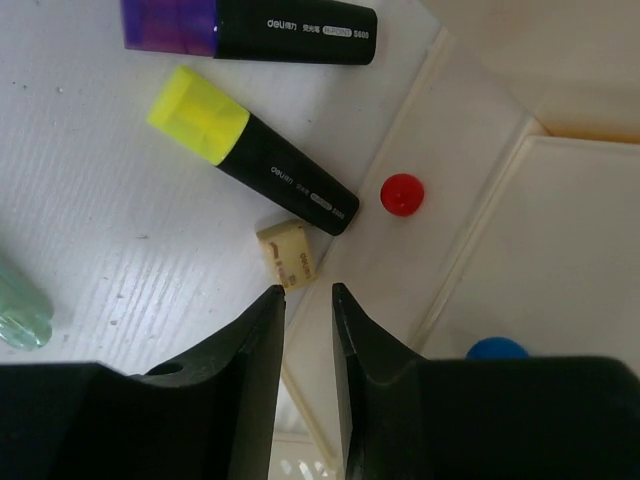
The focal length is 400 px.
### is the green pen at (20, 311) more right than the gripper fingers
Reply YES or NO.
NO

